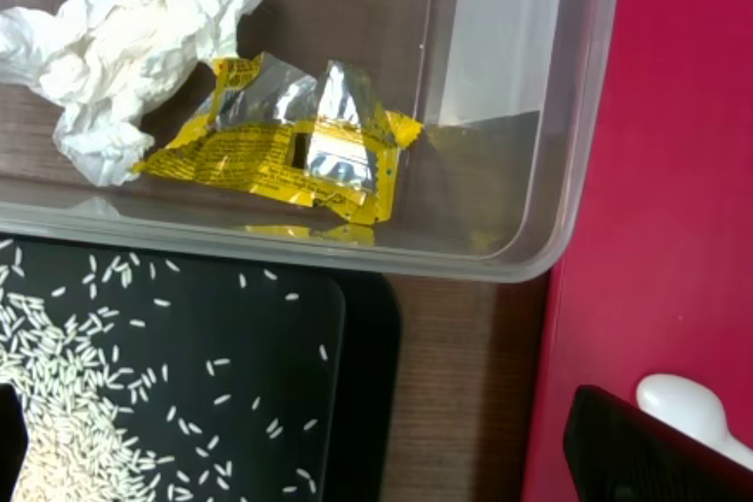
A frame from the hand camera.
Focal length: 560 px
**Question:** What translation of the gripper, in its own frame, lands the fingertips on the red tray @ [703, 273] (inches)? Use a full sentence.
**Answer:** Measured from the fingertips in the gripper's frame, the red tray @ [703, 273] lies 8.0 inches to the right, 3.0 inches down and 6.6 inches forward.

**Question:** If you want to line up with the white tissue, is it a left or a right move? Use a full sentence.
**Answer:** With the gripper as reference, the white tissue sits to the left.

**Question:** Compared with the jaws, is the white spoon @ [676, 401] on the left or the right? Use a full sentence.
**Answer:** In this image, the white spoon @ [676, 401] sits on the gripper's right.

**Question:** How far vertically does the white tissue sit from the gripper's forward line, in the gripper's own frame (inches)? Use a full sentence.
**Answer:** Relative to where the jaws point in the wrist view, the white tissue is 1.4 inches up.

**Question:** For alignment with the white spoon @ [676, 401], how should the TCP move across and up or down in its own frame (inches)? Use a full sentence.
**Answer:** To center the white spoon @ [676, 401] on the tool axis, the gripper moves 7.2 inches to the right and 5.0 inches down.

